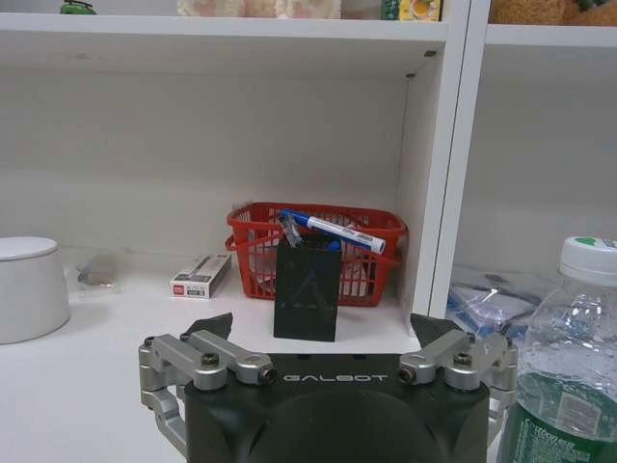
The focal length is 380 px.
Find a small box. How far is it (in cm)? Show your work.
Pixel: (198, 280)
Endpoints: (175, 275), (224, 275)
Size in the image = 224 − 175 = 49 px
Real size ≈ 7.3 cm
Distance = focal length × real size / size in the image = 380 × 7.3 / 49 = 56.6 cm
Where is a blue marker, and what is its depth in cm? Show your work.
Pixel: (357, 238)
Endpoints: (291, 216), (384, 247)
Size in the image = √((384 − 291)² + (247 − 216)²) = 98 px
Real size ≈ 12.3 cm
Distance = focal length × real size / size in the image = 380 × 12.3 / 98 = 47.7 cm
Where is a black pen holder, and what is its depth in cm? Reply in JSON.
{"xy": [307, 269], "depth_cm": 41.2}
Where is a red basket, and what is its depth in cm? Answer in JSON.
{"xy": [364, 274], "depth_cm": 51.1}
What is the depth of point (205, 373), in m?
0.12
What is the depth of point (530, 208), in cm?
63.5
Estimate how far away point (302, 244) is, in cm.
46.4
